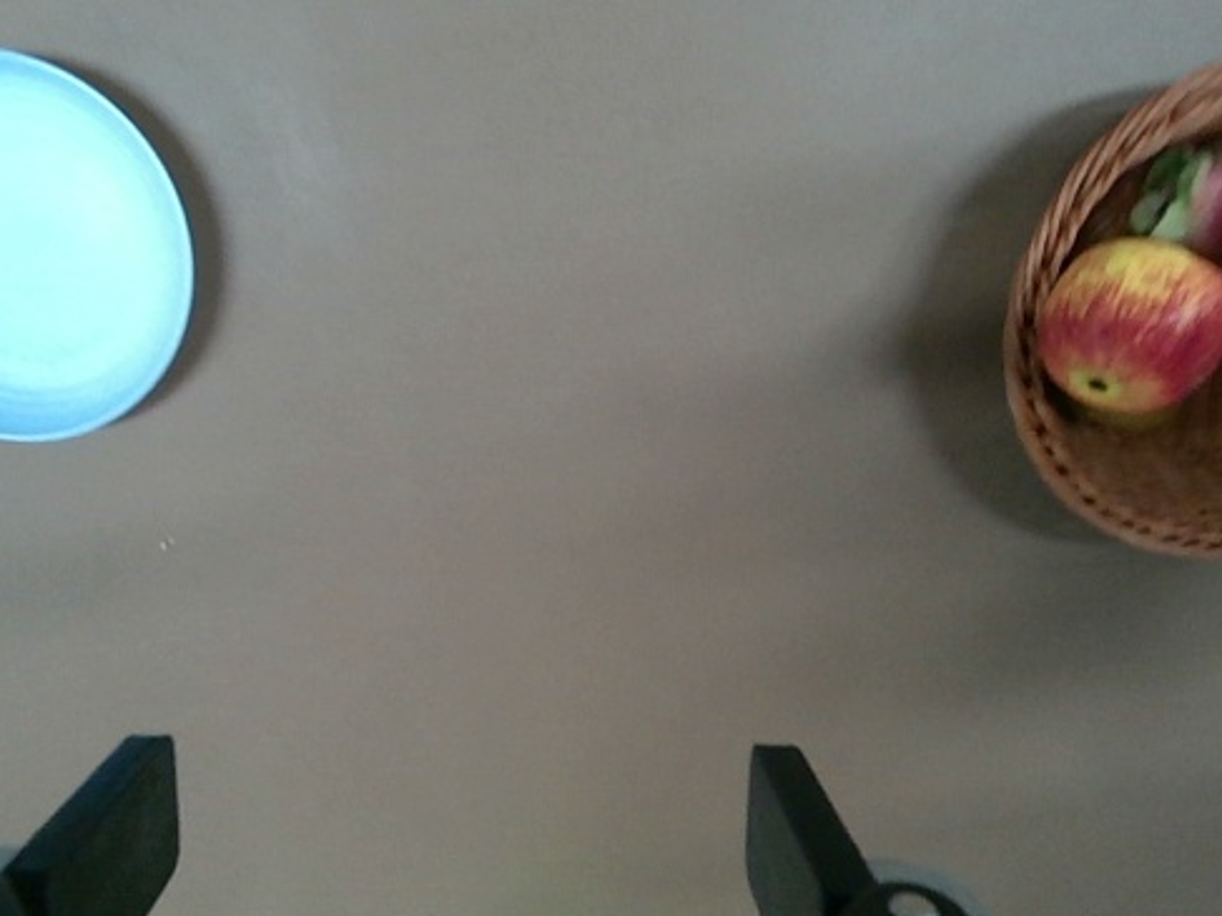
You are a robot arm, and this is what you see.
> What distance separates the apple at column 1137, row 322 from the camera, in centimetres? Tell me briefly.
The estimated depth of the apple at column 1137, row 322 from the camera is 39.9 cm.
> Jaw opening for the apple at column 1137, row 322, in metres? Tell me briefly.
The apple at column 1137, row 322 is approximately 0.070 m in width.
